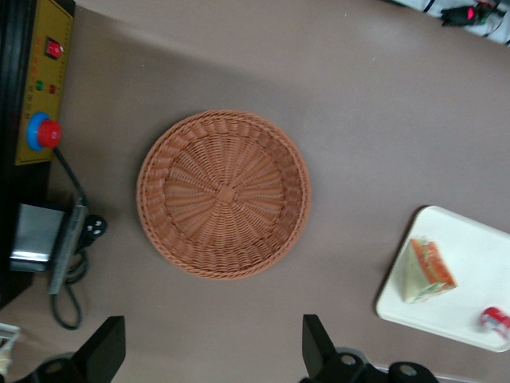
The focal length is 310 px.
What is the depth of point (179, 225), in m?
0.55
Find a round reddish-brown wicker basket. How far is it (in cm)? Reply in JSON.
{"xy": [224, 187], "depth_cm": 55.1}
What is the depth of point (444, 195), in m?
0.63
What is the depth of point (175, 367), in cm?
62.1
